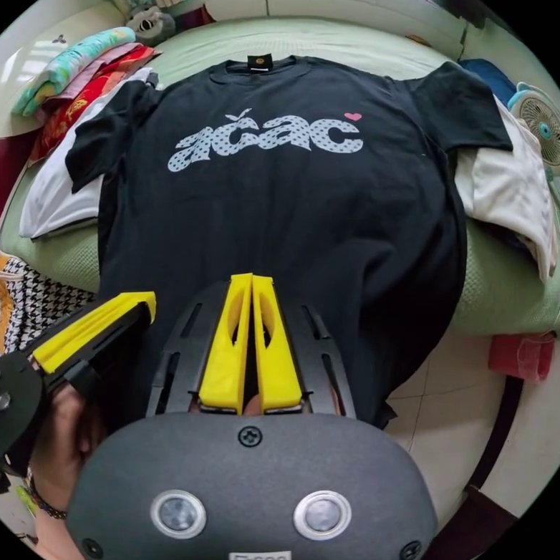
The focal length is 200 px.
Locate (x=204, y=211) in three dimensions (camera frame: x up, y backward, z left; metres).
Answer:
(0.080, -0.214, 0.086)

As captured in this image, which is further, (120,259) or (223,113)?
(223,113)

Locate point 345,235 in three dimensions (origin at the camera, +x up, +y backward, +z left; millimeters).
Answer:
(46, -198, -67)

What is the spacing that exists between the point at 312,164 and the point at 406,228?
0.13 meters

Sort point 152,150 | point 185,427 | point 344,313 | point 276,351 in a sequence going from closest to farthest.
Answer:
1. point 185,427
2. point 276,351
3. point 344,313
4. point 152,150

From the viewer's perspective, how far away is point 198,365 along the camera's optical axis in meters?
0.07

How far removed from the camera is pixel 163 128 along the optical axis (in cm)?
24.9

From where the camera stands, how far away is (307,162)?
22.2 centimetres

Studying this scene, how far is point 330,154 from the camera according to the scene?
22.5cm

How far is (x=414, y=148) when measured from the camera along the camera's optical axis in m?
0.22

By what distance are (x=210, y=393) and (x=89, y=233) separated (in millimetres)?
359

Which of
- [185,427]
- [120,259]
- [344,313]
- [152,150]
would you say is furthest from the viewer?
[152,150]

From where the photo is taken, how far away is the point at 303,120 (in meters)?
0.24

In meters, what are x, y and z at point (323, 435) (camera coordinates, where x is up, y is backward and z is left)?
(-0.042, -0.045, -0.013)

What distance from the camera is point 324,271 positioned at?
191 millimetres

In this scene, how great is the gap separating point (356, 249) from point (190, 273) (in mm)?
172

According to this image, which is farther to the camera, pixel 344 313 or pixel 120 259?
pixel 120 259

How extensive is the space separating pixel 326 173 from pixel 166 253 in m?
0.21

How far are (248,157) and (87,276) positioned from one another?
0.34m

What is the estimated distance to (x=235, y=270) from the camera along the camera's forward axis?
7.72 inches

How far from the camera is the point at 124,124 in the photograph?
20.9 cm

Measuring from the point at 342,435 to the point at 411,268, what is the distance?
0.19m
